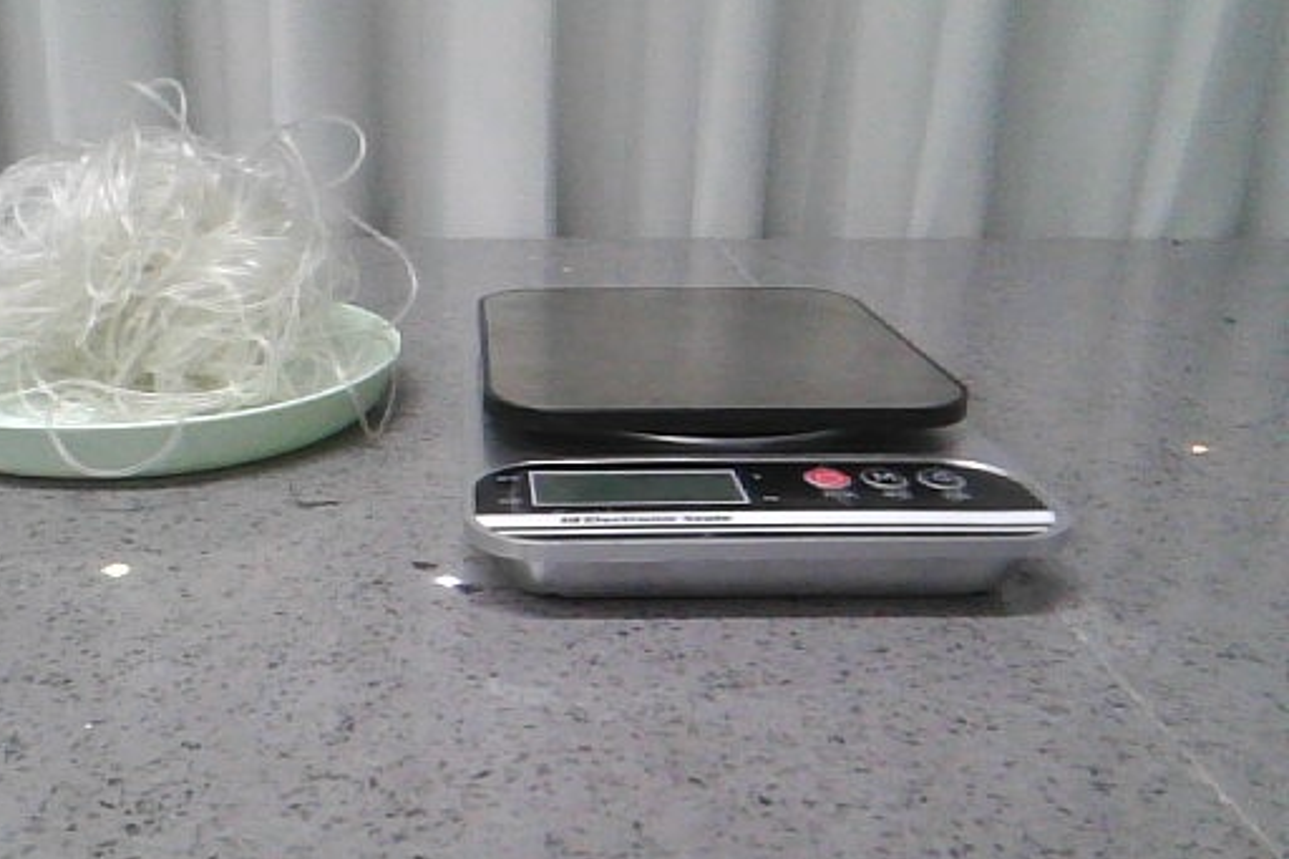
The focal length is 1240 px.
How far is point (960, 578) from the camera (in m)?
0.30
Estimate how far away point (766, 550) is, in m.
0.28
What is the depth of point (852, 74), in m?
0.80
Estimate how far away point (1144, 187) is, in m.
0.76
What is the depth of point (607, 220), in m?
0.84
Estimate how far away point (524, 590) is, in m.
0.30
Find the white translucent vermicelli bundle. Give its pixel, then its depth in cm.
(86, 288), 41.1 cm
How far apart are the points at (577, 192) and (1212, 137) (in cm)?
38.3
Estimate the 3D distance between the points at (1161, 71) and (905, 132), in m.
0.15
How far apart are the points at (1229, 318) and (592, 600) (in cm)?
74.9
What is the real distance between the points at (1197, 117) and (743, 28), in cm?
27.5
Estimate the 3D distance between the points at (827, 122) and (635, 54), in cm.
13.1
